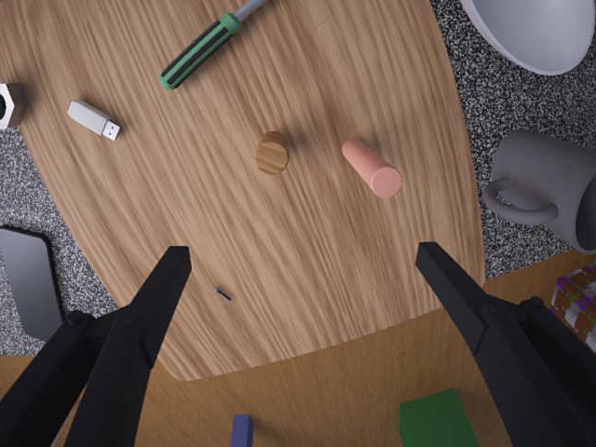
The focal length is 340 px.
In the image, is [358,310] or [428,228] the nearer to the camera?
[428,228]

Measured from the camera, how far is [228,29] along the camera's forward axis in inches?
7.56

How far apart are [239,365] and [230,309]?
0.077 meters

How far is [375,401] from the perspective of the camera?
1.377 meters

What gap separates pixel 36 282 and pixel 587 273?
1790 millimetres

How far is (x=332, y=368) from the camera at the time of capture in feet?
4.130

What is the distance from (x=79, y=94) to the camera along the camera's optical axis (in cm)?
21.2

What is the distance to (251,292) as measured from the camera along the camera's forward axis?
11.48 inches

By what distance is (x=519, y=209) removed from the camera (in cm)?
18.7

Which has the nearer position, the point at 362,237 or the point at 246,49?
the point at 246,49

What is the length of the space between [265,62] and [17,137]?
23.4 centimetres

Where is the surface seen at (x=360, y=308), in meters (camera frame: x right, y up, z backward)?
(0.059, -0.080, -0.305)

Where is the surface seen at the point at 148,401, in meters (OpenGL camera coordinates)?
(-0.705, -0.857, -1.337)

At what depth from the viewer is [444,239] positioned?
280mm

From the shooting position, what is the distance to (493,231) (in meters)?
0.282

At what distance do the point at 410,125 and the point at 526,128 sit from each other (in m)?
0.119

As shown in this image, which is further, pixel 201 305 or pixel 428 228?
pixel 201 305
